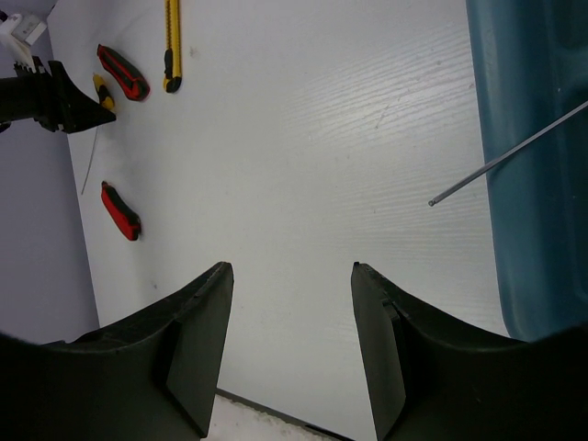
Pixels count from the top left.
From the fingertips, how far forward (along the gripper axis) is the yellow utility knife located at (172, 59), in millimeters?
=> 366
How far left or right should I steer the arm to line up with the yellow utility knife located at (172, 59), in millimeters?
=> left 152
